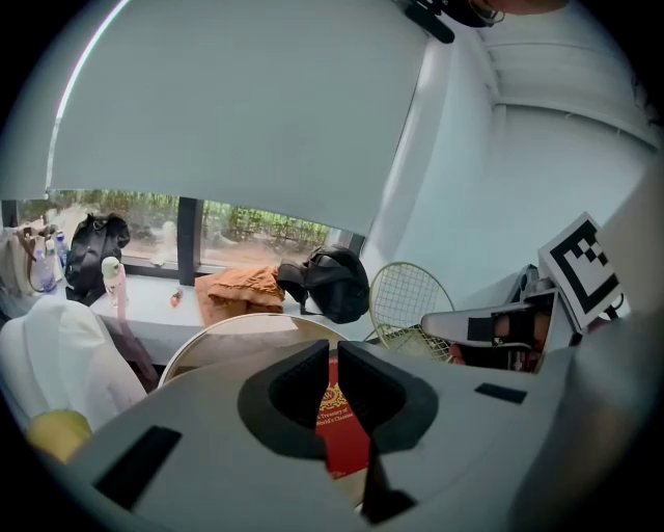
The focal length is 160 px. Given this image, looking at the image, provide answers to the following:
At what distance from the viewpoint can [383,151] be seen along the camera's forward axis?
0.69 m

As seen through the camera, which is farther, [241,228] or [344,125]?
[241,228]

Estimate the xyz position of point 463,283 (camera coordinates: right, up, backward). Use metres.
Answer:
(1.093, -0.159, -1.096)

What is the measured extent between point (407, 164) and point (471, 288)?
1192 millimetres

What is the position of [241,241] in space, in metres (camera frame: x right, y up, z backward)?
(-0.516, 0.127, -0.794)

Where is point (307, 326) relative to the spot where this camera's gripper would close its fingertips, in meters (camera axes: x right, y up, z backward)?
(-0.108, -0.186, -0.460)

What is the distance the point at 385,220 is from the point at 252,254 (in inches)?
30.79

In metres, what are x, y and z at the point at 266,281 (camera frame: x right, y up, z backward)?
(-0.281, -0.070, -0.618)

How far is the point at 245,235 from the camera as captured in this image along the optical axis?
0.79 meters

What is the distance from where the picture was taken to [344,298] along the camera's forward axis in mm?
665

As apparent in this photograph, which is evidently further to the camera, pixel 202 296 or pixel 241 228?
pixel 241 228

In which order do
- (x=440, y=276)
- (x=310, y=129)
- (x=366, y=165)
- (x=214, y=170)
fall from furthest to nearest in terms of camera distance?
(x=440, y=276) → (x=366, y=165) → (x=310, y=129) → (x=214, y=170)

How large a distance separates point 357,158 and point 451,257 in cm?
101.9

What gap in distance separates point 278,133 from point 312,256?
0.53m

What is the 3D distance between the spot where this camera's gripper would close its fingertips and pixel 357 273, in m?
0.61

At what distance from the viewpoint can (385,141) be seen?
0.67 meters

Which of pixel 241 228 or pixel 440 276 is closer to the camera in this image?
pixel 241 228

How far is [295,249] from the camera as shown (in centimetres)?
96.4

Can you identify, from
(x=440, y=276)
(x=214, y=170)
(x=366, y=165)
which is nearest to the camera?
(x=214, y=170)

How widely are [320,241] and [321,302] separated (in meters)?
0.45

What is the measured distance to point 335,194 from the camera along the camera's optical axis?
0.68 meters

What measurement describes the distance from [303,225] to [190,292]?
0.69m

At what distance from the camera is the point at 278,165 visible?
0.52 meters

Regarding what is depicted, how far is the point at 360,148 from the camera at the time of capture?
0.63 meters

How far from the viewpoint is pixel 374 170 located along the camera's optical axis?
2.356ft

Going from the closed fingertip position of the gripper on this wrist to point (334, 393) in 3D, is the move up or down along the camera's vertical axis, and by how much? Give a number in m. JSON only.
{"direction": "down", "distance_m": 0.239}

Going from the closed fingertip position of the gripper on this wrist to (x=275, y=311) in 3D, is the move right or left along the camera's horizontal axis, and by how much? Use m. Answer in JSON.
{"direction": "left", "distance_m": 0.237}
